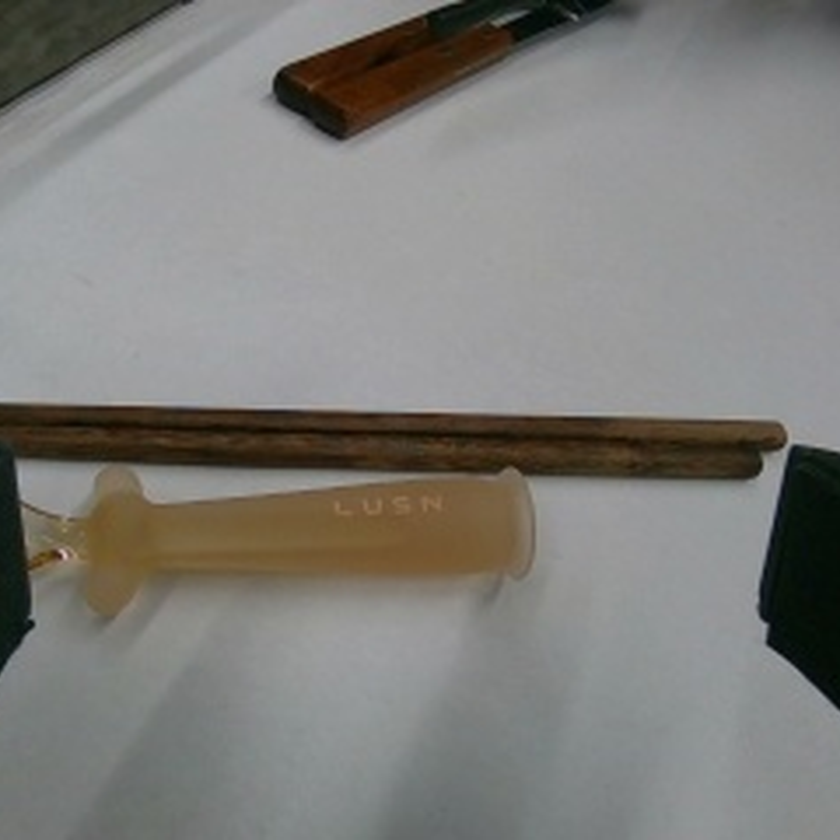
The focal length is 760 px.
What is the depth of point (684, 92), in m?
0.291
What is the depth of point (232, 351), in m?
0.177
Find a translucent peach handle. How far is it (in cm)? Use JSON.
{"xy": [432, 526], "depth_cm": 13.6}
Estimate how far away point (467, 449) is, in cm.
16.3
